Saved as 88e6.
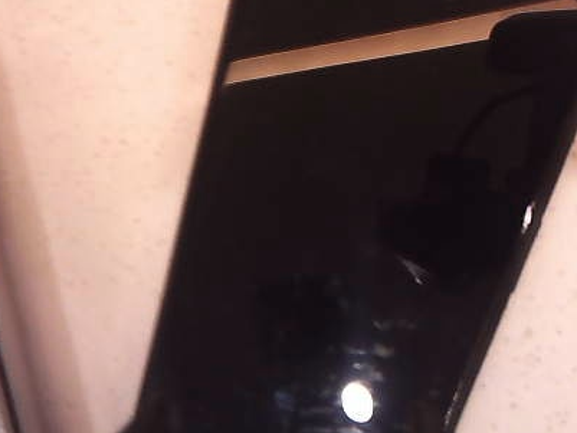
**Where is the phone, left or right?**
right

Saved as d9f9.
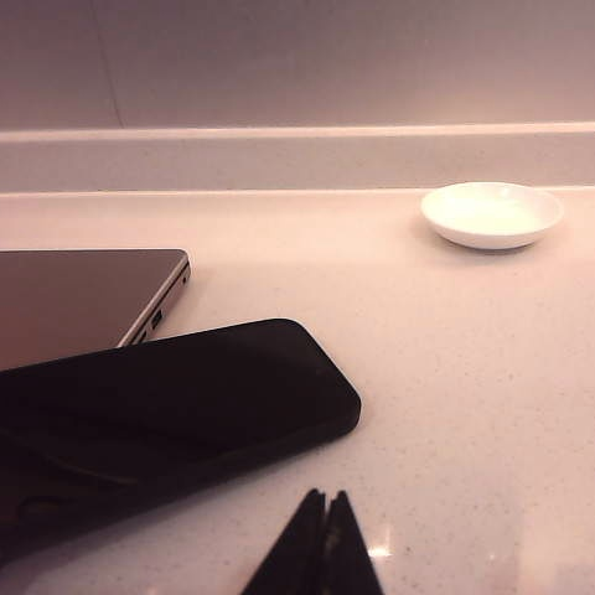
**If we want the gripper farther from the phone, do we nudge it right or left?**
right

